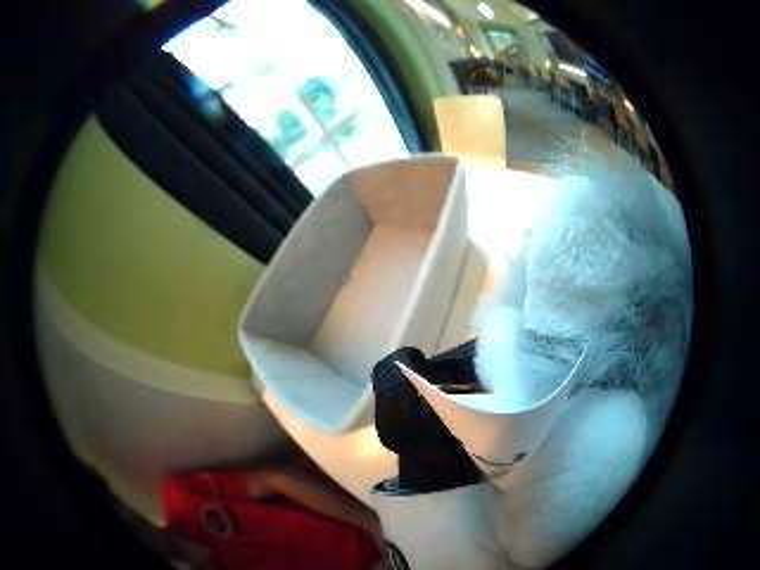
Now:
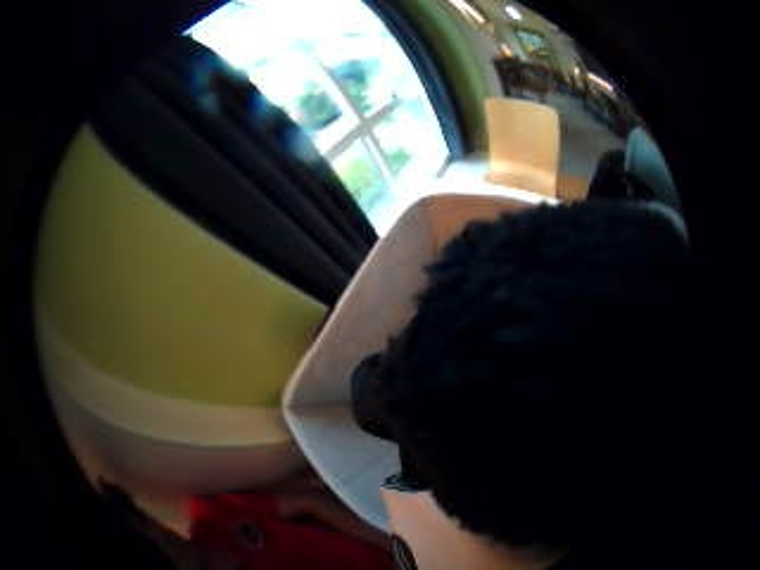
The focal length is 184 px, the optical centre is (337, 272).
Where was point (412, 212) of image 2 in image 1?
[342, 185]
